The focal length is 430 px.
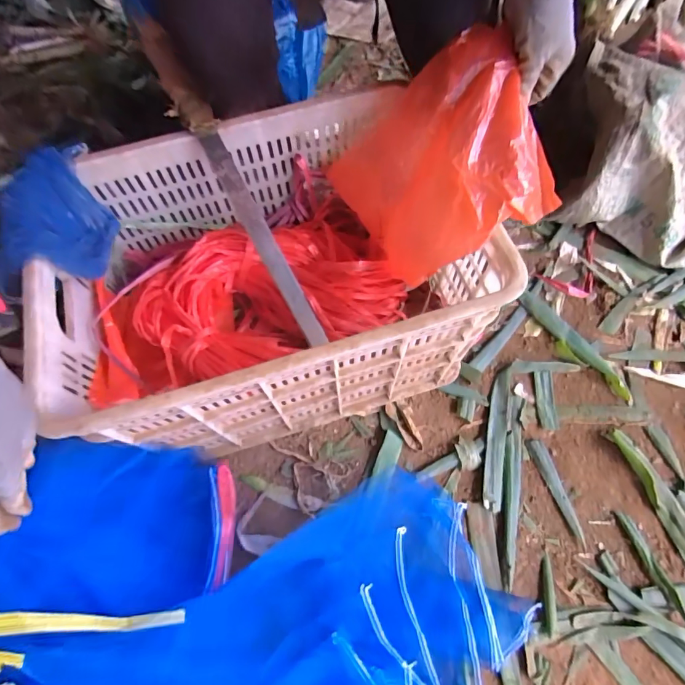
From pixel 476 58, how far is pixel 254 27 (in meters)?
0.241

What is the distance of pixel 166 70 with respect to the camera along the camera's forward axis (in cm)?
50.8

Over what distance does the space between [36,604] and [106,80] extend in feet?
3.559

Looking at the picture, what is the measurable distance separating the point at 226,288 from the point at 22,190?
0.261m

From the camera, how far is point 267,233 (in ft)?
1.842

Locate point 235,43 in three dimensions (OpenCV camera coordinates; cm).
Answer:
(-11.6, -32.2, 45.9)

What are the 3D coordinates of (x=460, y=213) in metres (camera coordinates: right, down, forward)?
(0.128, -0.140, 0.467)

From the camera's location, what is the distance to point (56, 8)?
1168 millimetres

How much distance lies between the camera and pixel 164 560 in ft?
1.525

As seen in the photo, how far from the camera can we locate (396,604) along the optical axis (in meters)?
0.545

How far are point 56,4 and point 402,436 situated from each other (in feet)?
4.877

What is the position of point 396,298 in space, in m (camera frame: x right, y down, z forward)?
(0.077, -0.064, 0.620)

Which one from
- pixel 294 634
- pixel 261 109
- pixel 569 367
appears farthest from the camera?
pixel 569 367

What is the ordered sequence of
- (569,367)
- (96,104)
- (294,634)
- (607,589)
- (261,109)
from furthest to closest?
1. (96,104)
2. (569,367)
3. (607,589)
4. (261,109)
5. (294,634)

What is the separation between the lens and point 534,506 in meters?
0.651

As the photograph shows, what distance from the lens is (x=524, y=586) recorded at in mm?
603

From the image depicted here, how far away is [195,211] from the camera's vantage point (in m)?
0.648

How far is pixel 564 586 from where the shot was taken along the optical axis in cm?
60.7

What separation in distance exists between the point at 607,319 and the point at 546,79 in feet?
1.505

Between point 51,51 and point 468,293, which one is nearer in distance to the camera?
point 468,293

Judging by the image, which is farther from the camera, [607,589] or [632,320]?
[632,320]

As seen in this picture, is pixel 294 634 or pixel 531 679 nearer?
pixel 294 634

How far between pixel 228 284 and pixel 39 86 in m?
0.812
